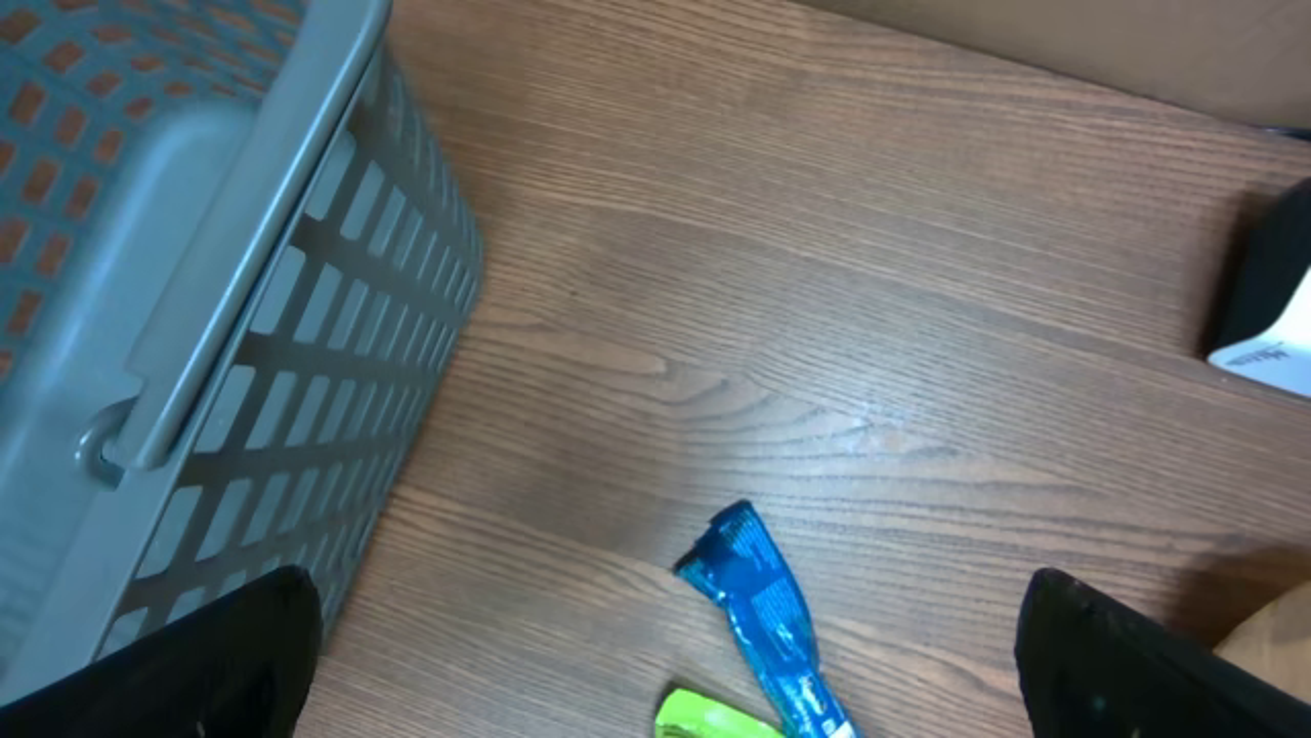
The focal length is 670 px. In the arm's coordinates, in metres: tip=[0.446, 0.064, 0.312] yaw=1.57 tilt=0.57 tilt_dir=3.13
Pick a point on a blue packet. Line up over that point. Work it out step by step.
Blue packet: at (734, 570)
Where the gripper would land: (653, 487)
Error right in the image ≈ 0.047 m
Error up in the image ≈ -0.045 m
Image right, in the arm's axes = (cos(yaw), sin(yaw)) = (cos(1.57), sin(1.57)) = (0.001, 1.000)
Image up, in the arm's axes = (-sin(yaw), cos(yaw)) = (-1.000, 0.001)
Move = error right × image right + error up × image up = 0.047 × (0.001, 1.000) + (-0.045) × (-1.000, 0.001) = (0.045, 0.047) m
Target = tip + move = (0.446, 0.064) + (0.045, 0.047) = (0.491, 0.111) m
Distance to move = √(0.045² + 0.047²) = 0.065 m
Already lined up (within 0.02 m)? 0.065 ≥ 0.02, so no
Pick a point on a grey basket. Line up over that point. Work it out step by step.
Grey basket: at (242, 249)
Where the gripper would land: (653, 487)
Error right in the image ≈ -0.089 m
Error up in the image ≈ 0.066 m
Image right, in the arm's axes = (cos(yaw), sin(yaw)) = (cos(1.57), sin(1.57)) = (0.001, 1.000)
Image up, in the arm's axes = (-sin(yaw), cos(yaw)) = (-1.000, 0.001)
Move = error right × image right + error up × image up = -0.089 × (0.001, 1.000) + 0.066 × (-1.000, 0.001) = (-0.066, -0.089) m
Target = tip + move = (0.446, 0.064) + (-0.066, -0.089) = (0.380, -0.025) m
Distance to move = √((-0.066)² + (-0.089)²) = 0.111 m
Already lined up (within 0.02 m)? 0.111 ≥ 0.02, so no
